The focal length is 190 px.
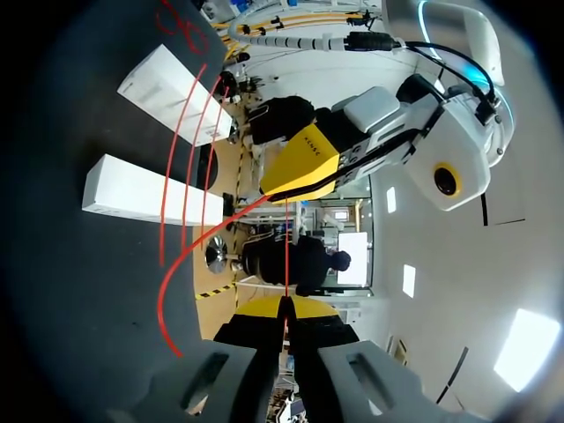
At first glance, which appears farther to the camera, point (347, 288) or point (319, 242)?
point (347, 288)

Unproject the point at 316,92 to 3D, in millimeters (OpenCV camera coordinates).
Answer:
(504, -2051, 2595)

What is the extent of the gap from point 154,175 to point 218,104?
243 millimetres

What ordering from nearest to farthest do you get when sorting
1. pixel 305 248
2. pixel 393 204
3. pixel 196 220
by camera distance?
1. pixel 196 220
2. pixel 305 248
3. pixel 393 204

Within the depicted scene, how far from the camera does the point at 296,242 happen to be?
1.683 meters

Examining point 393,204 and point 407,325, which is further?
point 393,204

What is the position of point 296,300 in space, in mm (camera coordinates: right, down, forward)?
(6, 48, 96)

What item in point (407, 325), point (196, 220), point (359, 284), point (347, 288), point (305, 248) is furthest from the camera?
point (347, 288)

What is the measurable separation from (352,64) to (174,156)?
2.780 m

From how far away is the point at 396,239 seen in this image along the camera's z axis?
371.6 cm

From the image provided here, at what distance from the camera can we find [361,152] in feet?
0.324

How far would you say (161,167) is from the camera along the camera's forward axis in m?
0.327

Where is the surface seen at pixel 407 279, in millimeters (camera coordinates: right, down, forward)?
(2334, 1240, 2883)

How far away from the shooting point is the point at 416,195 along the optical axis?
2717mm

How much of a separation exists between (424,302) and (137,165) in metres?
3.369

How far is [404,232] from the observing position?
3279mm

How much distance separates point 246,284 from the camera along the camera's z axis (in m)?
1.899

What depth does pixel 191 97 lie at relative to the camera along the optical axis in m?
0.266

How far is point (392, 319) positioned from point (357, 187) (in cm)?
383.7

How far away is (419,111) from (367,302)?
15.361ft

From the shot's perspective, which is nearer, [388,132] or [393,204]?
[388,132]

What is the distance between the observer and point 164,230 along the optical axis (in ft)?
1.111

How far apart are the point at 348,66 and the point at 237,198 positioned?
243.7 cm
